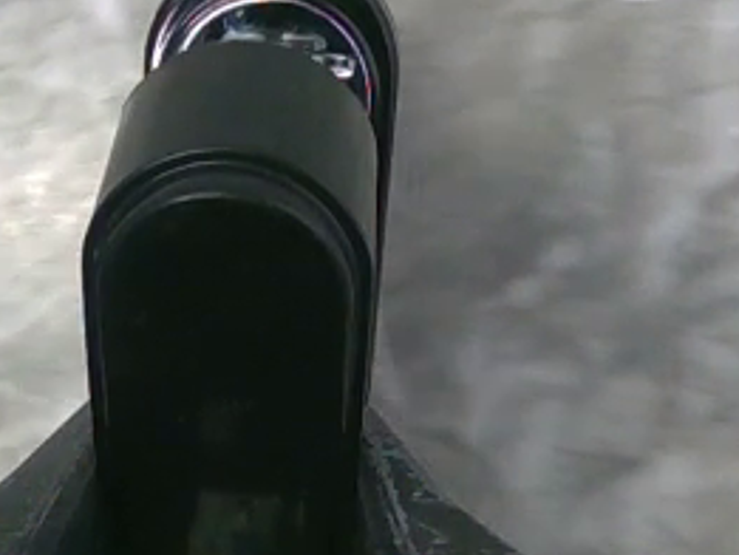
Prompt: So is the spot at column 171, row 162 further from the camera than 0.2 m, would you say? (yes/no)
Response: No

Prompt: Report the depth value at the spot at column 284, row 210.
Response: 0.104 m

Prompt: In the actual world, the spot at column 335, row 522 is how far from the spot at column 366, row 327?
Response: 0.025 m

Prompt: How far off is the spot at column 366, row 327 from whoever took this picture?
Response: 0.112 m

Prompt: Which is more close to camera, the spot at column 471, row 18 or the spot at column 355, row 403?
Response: The spot at column 355, row 403

